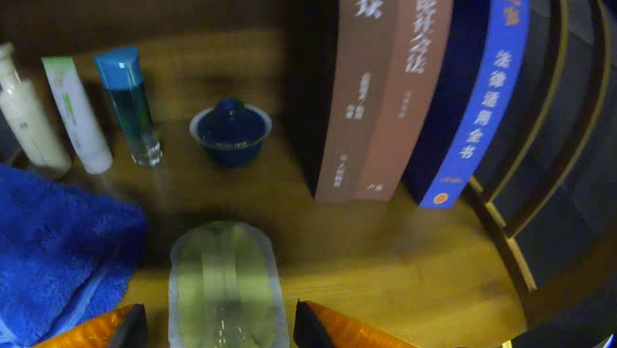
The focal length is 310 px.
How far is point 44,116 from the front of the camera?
21.2cm

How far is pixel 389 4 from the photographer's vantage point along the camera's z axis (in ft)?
0.496

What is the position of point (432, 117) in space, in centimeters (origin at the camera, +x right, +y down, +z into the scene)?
(10.7, -5.4, 24.2)

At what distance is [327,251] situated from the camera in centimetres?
23.4

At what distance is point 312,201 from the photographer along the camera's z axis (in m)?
0.273

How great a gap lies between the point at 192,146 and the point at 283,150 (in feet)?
0.325

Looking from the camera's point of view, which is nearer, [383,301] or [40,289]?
[40,289]

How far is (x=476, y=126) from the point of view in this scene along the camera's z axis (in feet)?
0.694

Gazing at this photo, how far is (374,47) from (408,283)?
0.190m

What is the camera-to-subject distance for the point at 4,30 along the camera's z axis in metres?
0.180

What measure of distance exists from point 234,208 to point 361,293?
0.435ft

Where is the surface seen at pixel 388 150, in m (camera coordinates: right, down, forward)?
(0.064, -0.021, 0.238)

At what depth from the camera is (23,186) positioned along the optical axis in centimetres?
15.8

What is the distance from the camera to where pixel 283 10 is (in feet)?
0.919

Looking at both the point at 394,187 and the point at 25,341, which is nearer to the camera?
the point at 25,341

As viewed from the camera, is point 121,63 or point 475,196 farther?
point 475,196

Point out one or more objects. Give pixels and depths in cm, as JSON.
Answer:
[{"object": "dark blue lidded cup", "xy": [230, 130], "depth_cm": 26.1}, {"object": "folded blue towel", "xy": [26, 255], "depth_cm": 12.3}, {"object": "white-and-green tube", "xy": [76, 114], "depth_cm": 21.5}, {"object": "wooden worktop", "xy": [393, 269], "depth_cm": 22.7}, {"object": "white bottle", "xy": [23, 111], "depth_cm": 18.7}, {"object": "blue-capped bottle", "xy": [129, 104], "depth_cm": 22.5}]

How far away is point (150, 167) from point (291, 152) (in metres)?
0.148
